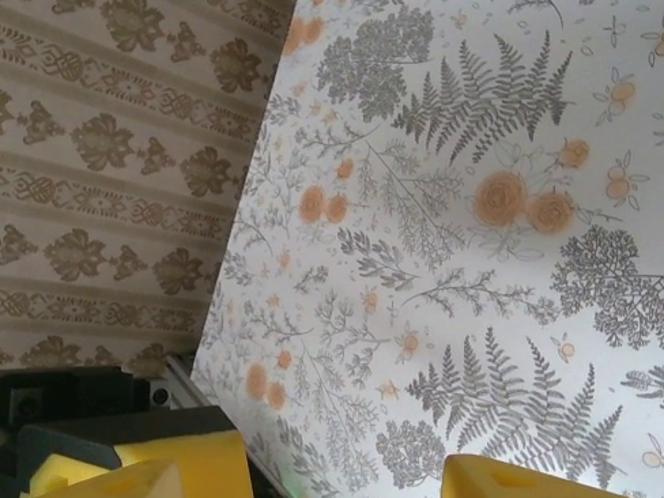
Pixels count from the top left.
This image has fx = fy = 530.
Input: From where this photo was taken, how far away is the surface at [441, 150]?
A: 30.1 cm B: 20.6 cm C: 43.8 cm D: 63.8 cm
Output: C: 43.8 cm
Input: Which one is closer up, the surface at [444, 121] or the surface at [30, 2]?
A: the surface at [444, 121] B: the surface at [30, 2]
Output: A: the surface at [444, 121]
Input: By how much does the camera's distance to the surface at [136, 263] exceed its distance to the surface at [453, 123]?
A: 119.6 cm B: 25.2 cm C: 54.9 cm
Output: B: 25.2 cm
